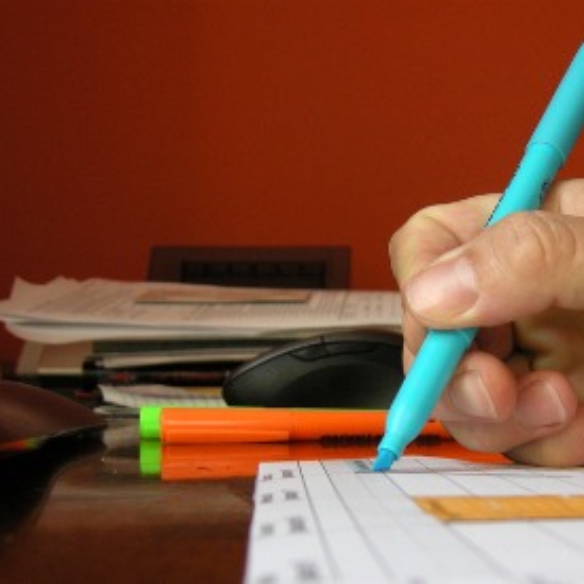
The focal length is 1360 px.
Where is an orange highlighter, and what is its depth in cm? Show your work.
Position in the image: (264, 425)
Edge pixels: (141, 423), (447, 432)
Size in the image = sqrt((447 - 141)^2 + (432 - 423)^2) = 306 px
Actual size ≈ 11.0 cm
Depth = focal length * actual size / size in the image = 1360 * 11.0 / 306 = 48.9 cm
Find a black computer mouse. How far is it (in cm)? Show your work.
Position in the image: (323, 372)
Edge pixels: (224, 389), (400, 364)
Size in the image = sqrt((400 - 224)^2 + (389 - 364)^2) = 178 px
Actual size ≈ 7.1 cm
Depth = focal length * actual size / size in the image = 1360 * 7.1 / 178 = 54.2 cm
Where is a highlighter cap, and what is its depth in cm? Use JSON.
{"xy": [576, 96], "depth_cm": 44.7}
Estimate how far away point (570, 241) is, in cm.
40.1
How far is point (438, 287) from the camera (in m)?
0.401
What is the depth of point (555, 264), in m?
0.400
